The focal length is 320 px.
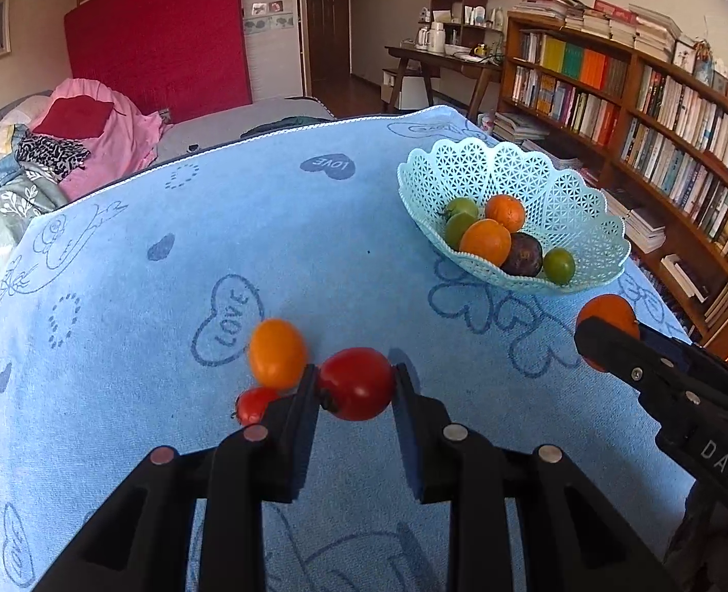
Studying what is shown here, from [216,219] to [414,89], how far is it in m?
2.81

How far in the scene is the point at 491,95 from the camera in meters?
1.58

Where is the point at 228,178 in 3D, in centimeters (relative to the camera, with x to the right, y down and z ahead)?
(-16.9, -14.7, 35.1)

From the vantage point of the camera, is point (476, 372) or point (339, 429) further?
point (476, 372)

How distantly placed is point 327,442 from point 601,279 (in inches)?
8.55

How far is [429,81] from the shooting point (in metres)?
2.32

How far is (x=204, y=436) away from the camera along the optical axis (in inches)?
6.40

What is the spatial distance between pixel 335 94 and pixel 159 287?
3967 millimetres

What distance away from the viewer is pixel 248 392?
166mm

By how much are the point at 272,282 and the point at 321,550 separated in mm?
194

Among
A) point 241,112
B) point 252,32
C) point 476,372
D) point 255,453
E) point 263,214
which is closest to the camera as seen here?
point 255,453

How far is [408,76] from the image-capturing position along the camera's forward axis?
7.491 ft

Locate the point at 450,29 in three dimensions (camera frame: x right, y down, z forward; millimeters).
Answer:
(661, -1972, 1663)

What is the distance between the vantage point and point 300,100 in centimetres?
180.5

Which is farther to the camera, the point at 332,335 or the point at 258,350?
the point at 332,335

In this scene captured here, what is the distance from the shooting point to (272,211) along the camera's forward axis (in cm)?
30.1

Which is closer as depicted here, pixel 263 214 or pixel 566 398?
pixel 566 398

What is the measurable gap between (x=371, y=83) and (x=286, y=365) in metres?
4.67

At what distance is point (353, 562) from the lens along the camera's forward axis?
123 mm

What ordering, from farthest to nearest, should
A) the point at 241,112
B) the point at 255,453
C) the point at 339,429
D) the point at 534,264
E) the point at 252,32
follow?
the point at 252,32 > the point at 241,112 > the point at 534,264 > the point at 339,429 > the point at 255,453

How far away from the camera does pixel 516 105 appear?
1.38 m

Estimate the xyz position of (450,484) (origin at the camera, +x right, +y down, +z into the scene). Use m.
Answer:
(0.022, 0.046, 0.066)

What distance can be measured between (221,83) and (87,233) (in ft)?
9.14
